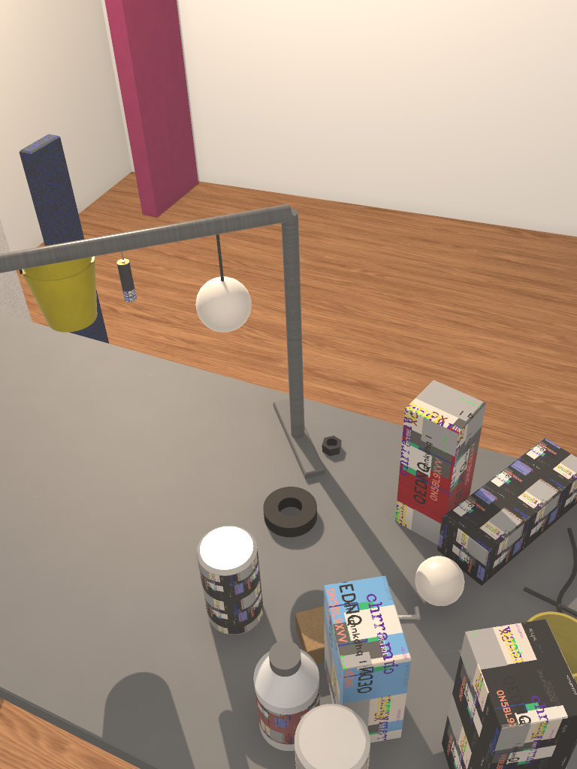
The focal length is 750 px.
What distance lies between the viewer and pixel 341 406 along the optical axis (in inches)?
97.78

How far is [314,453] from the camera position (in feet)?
3.511

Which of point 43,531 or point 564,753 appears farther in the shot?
point 43,531

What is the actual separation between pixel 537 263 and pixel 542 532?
237.0 centimetres

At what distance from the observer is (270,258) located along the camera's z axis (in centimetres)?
322.2

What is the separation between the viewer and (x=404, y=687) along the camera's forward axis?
70.4 centimetres

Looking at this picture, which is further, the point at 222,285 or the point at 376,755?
the point at 222,285

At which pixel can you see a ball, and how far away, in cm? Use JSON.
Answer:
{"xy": [223, 304], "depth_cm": 89.0}

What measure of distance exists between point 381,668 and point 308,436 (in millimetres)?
461

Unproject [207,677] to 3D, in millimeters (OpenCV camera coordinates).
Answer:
(-89, 323, 829)

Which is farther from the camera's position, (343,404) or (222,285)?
(343,404)

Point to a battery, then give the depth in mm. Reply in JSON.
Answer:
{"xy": [126, 280], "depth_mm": 854}

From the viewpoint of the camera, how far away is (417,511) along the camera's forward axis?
943mm

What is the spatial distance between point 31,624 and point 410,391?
1.809m

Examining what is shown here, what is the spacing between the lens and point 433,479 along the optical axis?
0.891 m

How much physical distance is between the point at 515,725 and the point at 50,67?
10.842ft

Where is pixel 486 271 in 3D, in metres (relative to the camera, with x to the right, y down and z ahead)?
(0.812, -0.464, 3.084)

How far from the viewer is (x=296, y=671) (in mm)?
705

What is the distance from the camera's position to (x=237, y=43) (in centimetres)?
330.5
